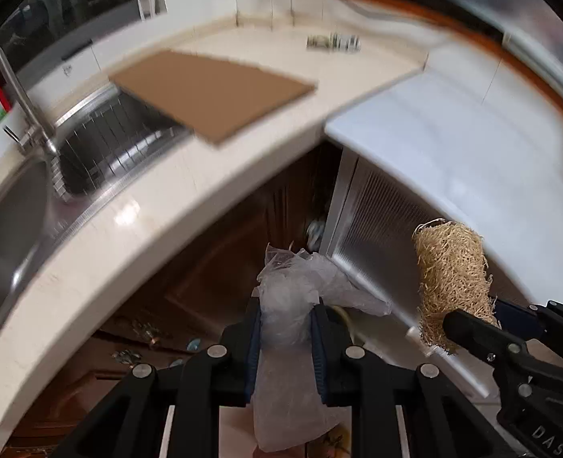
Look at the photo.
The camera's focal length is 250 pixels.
Prompt: Which is at a greater distance from the camera, pixel [209, 218] or pixel [129, 364]?
[A] pixel [209, 218]
[B] pixel [129, 364]
Response: B

Prompt: Which is at a greater distance from the camera, pixel [449, 300] or pixel [179, 261]?
[A] pixel [179, 261]
[B] pixel [449, 300]
Response: A

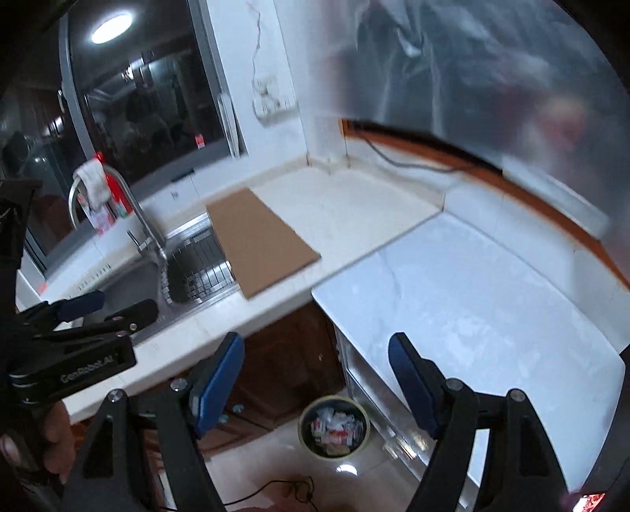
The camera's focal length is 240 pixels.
Prompt: Which is at a greater distance from the camera, pixel [341, 222] or pixel [126, 217]?
[A] pixel [341, 222]
[B] pixel [126, 217]
Response: B

Prompt: Which is at a greater distance from the camera, pixel [436, 432] or pixel [156, 350]?
[A] pixel [436, 432]
[B] pixel [156, 350]
Response: B

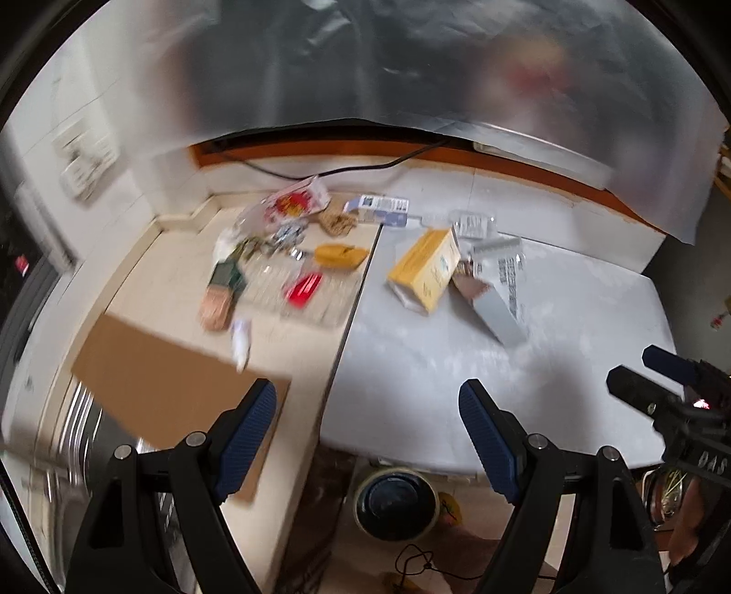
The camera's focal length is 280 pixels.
Prompt: Which is at a greater distance from the camera, pixel [362, 540] or pixel [426, 220]?
[A] pixel [426, 220]
[B] pixel [362, 540]
Response: B

Prompt: Which is at a greater distance from the camera, pixel [530, 343] or pixel [360, 190]?
[A] pixel [360, 190]
[B] pixel [530, 343]
Response: A

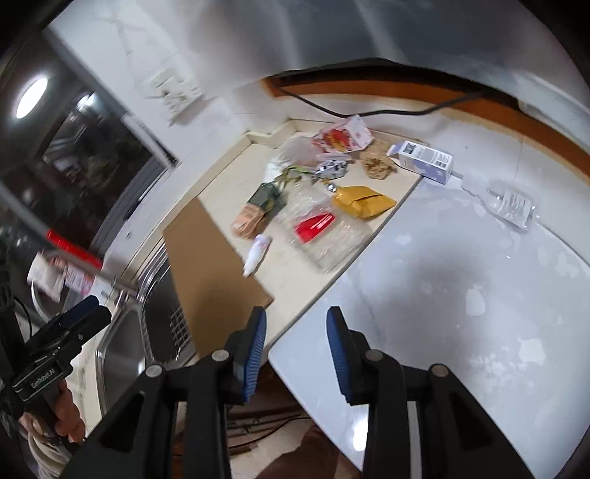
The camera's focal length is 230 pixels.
Prompt: Which is at a greater distance from the camera, pixel [128, 335] or pixel [447, 133]?
[A] pixel [447, 133]
[B] pixel [128, 335]
Response: B

Prompt: Which is at a greater distance from the camera, pixel [226, 166] or pixel [402, 180]?
[A] pixel [402, 180]
[B] pixel [226, 166]
Response: B

